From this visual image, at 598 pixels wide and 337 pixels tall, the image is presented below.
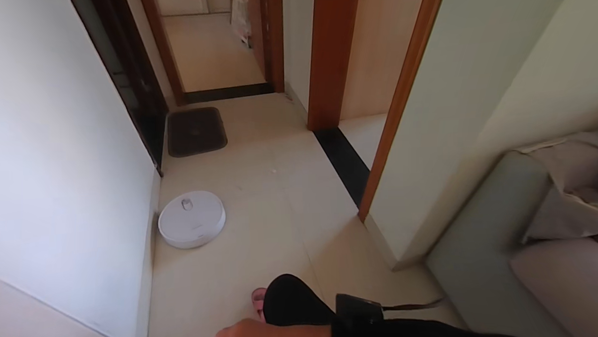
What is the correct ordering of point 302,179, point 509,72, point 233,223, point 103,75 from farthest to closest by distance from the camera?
point 302,179
point 233,223
point 103,75
point 509,72

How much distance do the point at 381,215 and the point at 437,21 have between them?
2.591 ft

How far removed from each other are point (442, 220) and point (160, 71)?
2.055 meters

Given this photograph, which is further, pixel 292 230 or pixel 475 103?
pixel 292 230

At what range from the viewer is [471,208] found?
0.916 metres

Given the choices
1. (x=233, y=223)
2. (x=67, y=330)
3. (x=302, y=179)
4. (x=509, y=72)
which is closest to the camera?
(x=509, y=72)

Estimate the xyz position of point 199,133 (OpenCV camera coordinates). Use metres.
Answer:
(-0.672, -0.236, 1.734)

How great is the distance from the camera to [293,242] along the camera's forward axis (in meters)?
1.280

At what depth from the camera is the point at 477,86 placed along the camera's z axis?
612 mm

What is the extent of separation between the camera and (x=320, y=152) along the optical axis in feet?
5.811

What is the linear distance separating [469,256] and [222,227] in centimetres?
108.6

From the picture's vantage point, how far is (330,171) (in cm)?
161.7

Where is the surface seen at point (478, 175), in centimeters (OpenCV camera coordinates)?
(54.4, 2.1, 77.7)

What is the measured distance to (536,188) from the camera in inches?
27.26

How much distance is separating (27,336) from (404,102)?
1.119 m

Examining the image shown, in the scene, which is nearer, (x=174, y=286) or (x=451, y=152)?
(x=451, y=152)

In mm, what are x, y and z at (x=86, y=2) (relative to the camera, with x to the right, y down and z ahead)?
(-1198, -935, 1440)

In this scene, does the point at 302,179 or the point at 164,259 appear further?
the point at 302,179

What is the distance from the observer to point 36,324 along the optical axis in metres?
0.529

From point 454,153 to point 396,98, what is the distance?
10.94 inches

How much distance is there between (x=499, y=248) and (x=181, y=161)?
5.668 feet

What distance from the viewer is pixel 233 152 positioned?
1.810 m

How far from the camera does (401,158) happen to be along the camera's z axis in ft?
3.212
